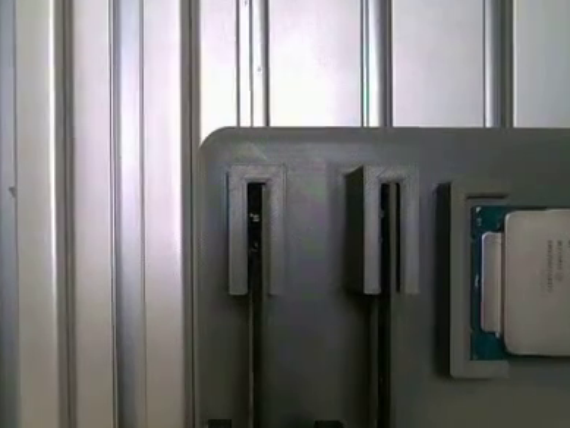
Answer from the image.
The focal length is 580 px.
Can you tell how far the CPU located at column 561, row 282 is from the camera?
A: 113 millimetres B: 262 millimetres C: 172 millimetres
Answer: C: 172 millimetres
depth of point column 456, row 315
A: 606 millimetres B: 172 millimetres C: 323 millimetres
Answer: B: 172 millimetres
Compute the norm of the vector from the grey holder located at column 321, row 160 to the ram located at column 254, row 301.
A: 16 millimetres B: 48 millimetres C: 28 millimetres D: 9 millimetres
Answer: B: 48 millimetres
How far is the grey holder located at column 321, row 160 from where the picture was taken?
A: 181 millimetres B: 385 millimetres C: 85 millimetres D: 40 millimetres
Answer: A: 181 millimetres
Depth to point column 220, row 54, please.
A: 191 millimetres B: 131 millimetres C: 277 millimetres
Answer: A: 191 millimetres
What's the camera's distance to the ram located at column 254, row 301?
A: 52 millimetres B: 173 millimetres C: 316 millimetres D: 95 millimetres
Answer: B: 173 millimetres
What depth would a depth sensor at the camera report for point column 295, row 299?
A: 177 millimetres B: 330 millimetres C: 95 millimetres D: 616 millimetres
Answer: A: 177 millimetres
